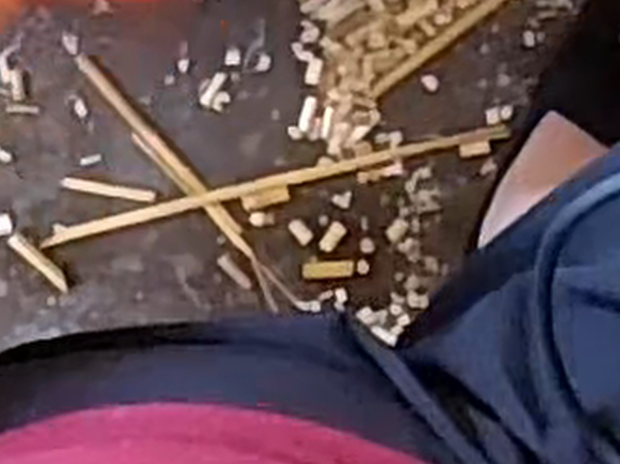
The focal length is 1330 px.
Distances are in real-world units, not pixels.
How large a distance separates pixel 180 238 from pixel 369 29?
6.30 inches

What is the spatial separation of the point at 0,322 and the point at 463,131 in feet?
0.944

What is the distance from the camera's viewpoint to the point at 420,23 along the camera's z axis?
0.741 metres

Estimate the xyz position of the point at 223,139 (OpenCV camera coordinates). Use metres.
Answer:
(-0.049, -0.053, 0.753)

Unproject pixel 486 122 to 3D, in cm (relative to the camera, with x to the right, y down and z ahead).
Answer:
(9.8, -6.2, 75.3)

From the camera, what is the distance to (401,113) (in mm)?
750

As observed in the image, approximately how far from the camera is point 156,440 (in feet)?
1.221

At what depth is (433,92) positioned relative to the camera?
74.9 cm

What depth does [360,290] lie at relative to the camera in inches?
29.77

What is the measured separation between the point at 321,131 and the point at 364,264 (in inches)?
3.10

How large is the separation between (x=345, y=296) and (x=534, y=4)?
7.63 inches

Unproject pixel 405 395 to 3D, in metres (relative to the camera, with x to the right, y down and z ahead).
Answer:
(0.029, 0.051, 0.423)

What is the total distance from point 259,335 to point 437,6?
0.346 metres

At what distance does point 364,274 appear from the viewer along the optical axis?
0.755 meters

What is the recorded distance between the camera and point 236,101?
75.2cm

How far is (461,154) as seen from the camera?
75.4cm

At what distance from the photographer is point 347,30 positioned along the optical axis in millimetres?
745
